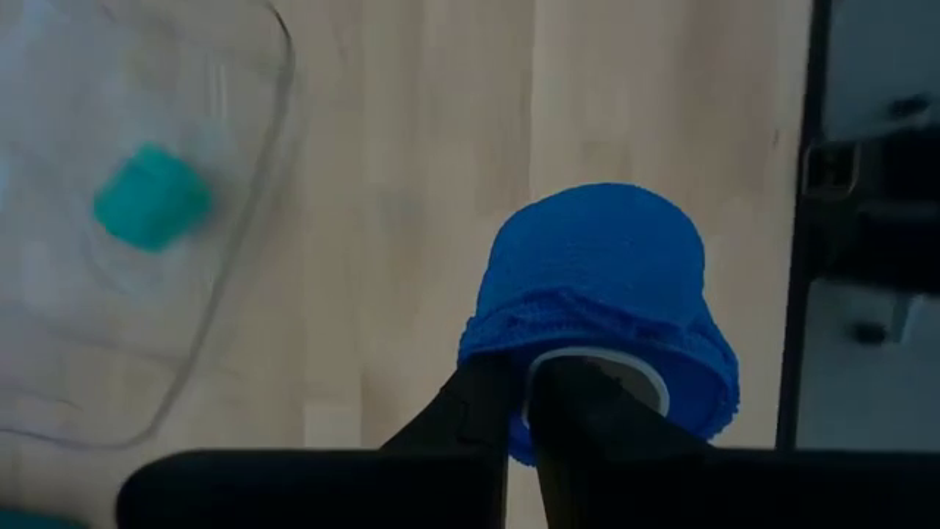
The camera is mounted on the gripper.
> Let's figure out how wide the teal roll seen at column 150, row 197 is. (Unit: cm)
About 6.3 cm.
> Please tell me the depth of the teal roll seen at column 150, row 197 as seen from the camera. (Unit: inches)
About 11.4 in.
